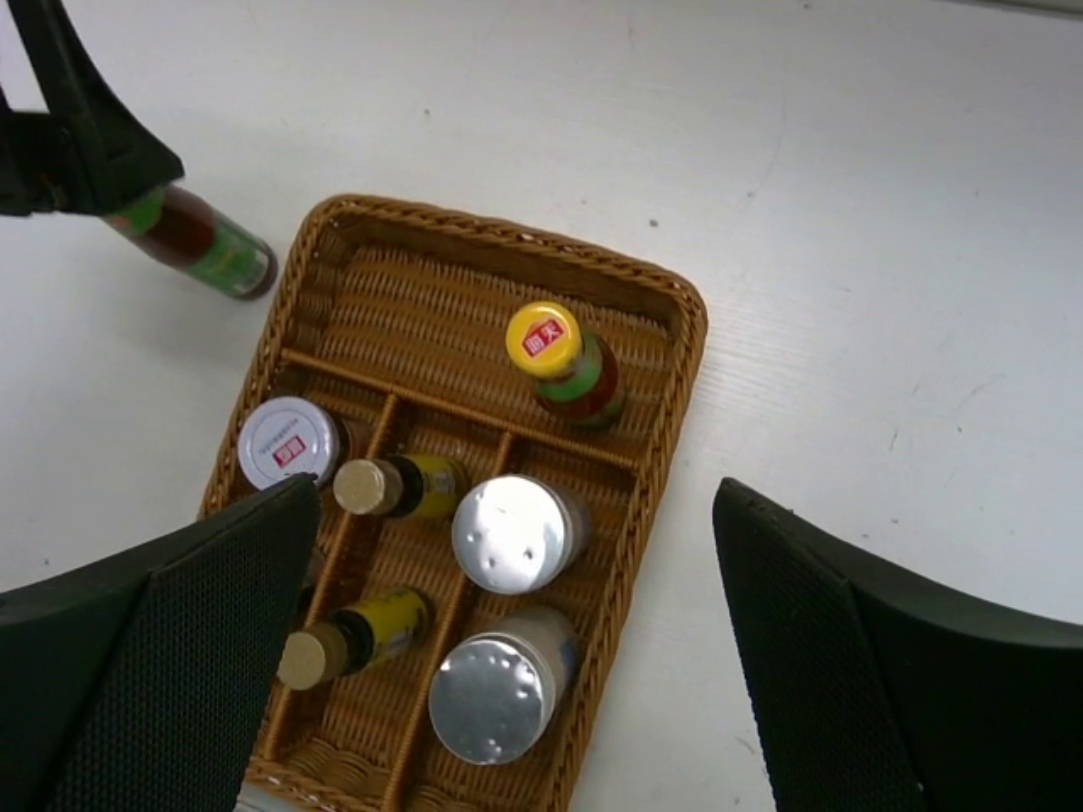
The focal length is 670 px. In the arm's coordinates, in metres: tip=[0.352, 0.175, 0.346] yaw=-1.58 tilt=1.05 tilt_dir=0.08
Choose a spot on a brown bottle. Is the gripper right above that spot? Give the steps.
Brown bottle: pixel (178, 229)
Where the gripper would land: (605, 512)
Offset right in the picture ~ -0.269 m
Offset up in the picture ~ 0.178 m
Picture right, in the arm's axes = (cos(yaw), sin(yaw)) = (cos(-1.58), sin(-1.58)) = (-0.009, -1.000)
Picture up, in the arm's axes = (-sin(yaw), cos(yaw)) = (1.000, -0.009)
Move = offset right * picture right + offset up * picture up = -0.269 * (-0.009, -1.000) + 0.178 * (1.000, -0.009) = (0.180, 0.267) m
Goal = tip + move = (0.352, 0.175) + (0.180, 0.267) = (0.532, 0.442) m
Length of the move = sqrt(0.180**2 + 0.267**2) = 0.322 m
Lined up (within 0.02 m)? 0.322 >= 0.02, so no
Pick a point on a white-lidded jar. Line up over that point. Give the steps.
White-lidded jar: pixel (501, 684)
Where the gripper would land: (605, 512)
Offset right in the picture ~ -0.039 m
Offset up in the picture ~ -0.083 m
Picture right, in the arm's axes = (cos(yaw), sin(yaw)) = (cos(-1.58), sin(-1.58)) = (-0.009, -1.000)
Picture up, in the arm's axes = (-sin(yaw), cos(yaw)) = (1.000, -0.009)
Move = offset right * picture right + offset up * picture up = -0.039 * (-0.009, -1.000) + (-0.083) * (1.000, -0.009) = (-0.083, 0.040) m
Goal = tip + move = (0.352, 0.175) + (-0.083, 0.040) = (0.269, 0.215) m
Length of the move = sqrt((-0.083)**2 + 0.040**2) = 0.092 m
Already lined up (within 0.02 m)? 0.092 >= 0.02, so no
